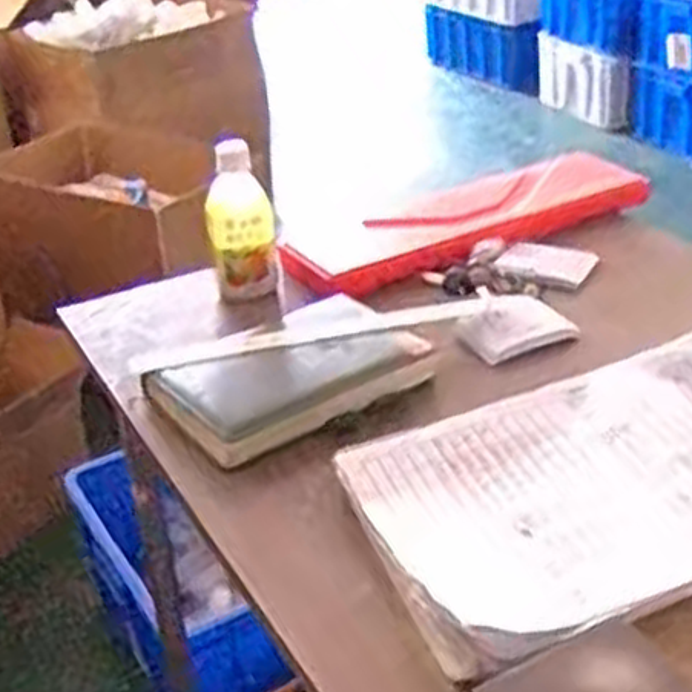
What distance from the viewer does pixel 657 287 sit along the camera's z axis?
107.2 centimetres

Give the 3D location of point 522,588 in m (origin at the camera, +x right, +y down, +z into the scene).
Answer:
(0.104, 0.143, 0.641)

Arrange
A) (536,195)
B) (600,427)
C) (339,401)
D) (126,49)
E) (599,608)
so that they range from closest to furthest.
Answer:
(599,608) → (600,427) → (339,401) → (536,195) → (126,49)

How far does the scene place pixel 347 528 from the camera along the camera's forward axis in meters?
0.716

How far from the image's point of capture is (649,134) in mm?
2802

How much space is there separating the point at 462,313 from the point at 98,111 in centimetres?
190.4

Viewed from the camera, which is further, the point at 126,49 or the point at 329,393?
the point at 126,49

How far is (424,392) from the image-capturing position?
0.889 meters

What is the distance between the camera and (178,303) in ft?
3.415

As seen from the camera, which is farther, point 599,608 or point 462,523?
point 462,523

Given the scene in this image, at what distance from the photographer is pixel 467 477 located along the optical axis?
0.737 metres

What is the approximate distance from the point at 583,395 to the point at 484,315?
0.157 m

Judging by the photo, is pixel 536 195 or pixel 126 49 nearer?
pixel 536 195

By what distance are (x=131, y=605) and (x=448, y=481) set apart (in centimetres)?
86.5

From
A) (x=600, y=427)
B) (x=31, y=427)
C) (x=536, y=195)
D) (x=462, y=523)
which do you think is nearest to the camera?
(x=462, y=523)

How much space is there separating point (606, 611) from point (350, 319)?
0.372 metres

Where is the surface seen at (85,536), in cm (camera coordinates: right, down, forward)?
(-35.6, 25.9, 148.8)

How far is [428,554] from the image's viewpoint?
66.6 cm

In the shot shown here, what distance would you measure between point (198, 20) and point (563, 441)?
2.098 meters

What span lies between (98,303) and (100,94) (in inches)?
64.52

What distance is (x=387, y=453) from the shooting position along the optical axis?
75.7cm

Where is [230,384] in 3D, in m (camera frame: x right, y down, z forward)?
(-0.092, 0.030, 0.869)

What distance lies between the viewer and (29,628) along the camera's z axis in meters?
1.499
